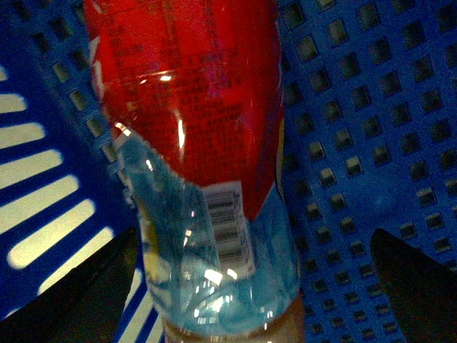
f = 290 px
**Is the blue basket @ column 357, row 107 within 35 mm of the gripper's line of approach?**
no

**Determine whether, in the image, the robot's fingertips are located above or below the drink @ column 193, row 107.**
below

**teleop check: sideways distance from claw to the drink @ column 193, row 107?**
1.7 cm left

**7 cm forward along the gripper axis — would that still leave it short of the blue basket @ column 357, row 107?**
no

